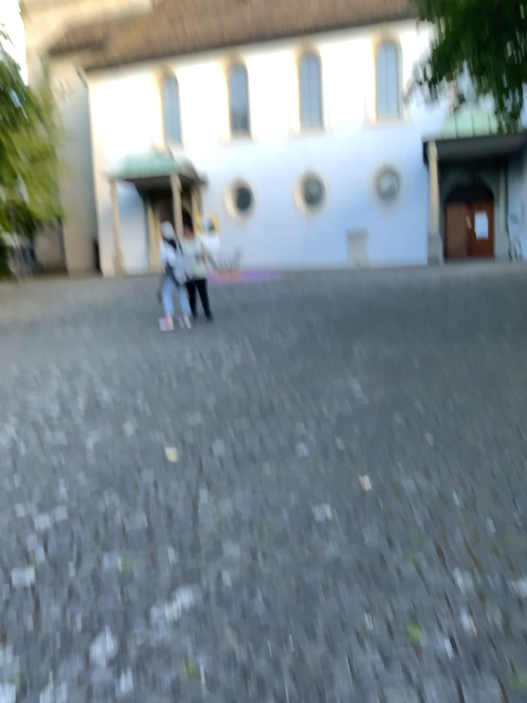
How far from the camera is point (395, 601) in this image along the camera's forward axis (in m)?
2.13

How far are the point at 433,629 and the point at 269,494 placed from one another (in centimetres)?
133

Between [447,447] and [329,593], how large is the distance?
5.66 feet

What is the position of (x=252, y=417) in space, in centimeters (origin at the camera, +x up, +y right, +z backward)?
(-58, -8, -460)

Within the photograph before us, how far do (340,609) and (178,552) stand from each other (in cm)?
83

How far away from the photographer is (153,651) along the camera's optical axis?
1973 mm

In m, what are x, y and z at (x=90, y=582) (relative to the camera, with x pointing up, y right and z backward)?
(-0.98, -0.71, -2.42)

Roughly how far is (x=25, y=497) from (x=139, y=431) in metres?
1.16

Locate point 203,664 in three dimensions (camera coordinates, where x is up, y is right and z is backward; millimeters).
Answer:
(-1028, -190, -1889)

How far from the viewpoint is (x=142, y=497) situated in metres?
3.25

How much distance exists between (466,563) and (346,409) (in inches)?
92.7

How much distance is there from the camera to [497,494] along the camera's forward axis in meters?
2.93

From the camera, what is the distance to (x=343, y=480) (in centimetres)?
329

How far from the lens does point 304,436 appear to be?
4090 millimetres

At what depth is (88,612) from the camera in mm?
2219

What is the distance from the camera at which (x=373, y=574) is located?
232cm

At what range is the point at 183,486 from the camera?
11.0ft
